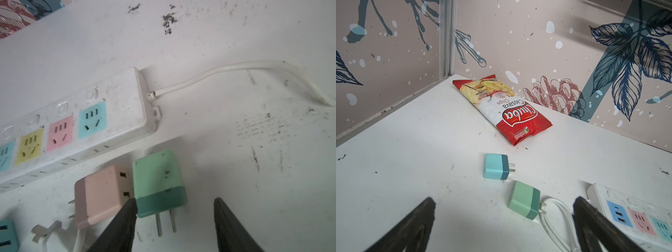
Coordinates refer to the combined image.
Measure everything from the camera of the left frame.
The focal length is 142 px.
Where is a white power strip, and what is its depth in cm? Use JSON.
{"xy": [113, 103], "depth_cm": 15.7}
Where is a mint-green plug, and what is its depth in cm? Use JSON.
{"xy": [159, 181], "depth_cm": 12.2}
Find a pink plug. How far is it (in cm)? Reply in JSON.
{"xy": [102, 196], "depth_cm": 12.9}
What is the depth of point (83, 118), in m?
0.16
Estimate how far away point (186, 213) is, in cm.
13.1
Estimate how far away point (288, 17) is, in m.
0.18
